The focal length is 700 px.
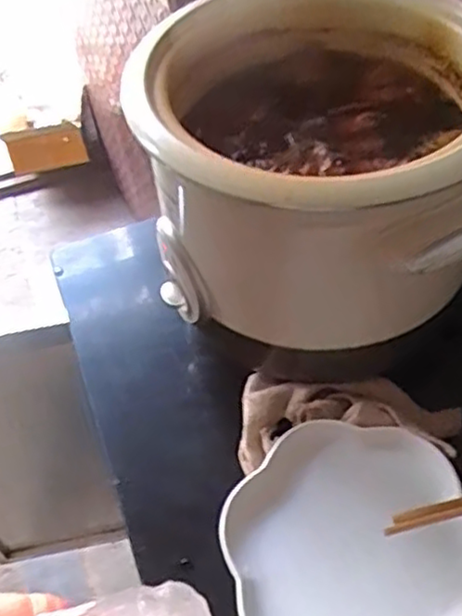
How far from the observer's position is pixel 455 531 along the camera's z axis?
0.50 m

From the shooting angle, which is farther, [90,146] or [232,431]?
[90,146]

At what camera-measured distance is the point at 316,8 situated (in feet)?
1.90

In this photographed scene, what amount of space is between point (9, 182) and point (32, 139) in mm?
185

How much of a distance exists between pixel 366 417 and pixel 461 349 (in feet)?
0.45

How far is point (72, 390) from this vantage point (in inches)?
32.98

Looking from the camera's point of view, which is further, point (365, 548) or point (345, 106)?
point (345, 106)

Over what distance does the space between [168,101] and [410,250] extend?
0.740 ft

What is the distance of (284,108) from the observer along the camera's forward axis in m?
0.56

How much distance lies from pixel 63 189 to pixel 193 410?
1.60 m

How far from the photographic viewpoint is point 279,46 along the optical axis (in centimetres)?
58.4

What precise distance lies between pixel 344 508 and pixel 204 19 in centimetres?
39.9

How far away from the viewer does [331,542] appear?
1.693 ft

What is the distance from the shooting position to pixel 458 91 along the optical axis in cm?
57.1

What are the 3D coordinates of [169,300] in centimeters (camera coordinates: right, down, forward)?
(-5.3, -0.7, 59.5)

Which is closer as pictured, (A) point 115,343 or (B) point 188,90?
(B) point 188,90

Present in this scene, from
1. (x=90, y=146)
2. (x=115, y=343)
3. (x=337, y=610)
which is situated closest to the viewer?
(x=337, y=610)

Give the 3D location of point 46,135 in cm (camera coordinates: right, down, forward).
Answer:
(-52.5, -49.1, 198.6)

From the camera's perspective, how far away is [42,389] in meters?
0.83

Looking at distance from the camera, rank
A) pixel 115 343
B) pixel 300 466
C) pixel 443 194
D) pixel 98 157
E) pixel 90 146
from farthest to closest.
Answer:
pixel 90 146 > pixel 98 157 > pixel 115 343 > pixel 300 466 > pixel 443 194

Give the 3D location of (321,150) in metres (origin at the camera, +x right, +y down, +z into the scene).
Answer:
(0.070, -0.122, 0.541)

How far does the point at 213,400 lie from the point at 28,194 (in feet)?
5.50

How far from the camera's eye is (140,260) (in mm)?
800
